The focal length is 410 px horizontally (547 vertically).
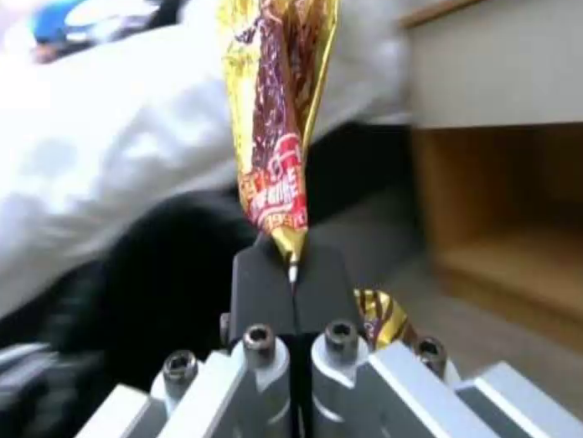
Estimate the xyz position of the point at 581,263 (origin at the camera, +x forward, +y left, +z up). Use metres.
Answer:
(0.712, -0.463, -0.052)

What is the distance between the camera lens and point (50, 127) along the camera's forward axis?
595mm

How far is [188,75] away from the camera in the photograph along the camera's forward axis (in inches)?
26.67

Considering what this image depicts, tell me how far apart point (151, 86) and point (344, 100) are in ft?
1.150

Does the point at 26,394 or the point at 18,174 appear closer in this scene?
the point at 26,394

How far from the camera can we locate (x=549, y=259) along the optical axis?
2.453 feet

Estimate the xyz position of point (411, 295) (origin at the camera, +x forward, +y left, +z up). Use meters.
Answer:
(0.919, -0.253, -0.121)

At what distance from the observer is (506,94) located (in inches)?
24.13

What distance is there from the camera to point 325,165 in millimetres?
870

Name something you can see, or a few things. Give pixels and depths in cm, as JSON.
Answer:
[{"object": "gold-brown wrapper", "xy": [277, 62], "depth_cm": 13.4}]

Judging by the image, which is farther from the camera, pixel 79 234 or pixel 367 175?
pixel 367 175

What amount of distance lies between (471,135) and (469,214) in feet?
0.413

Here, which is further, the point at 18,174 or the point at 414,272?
the point at 414,272

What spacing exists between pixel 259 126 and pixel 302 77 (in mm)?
20

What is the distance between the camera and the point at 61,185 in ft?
1.959

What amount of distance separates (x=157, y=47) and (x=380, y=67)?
416 mm

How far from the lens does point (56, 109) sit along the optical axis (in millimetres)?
601

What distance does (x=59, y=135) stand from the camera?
59.9 centimetres
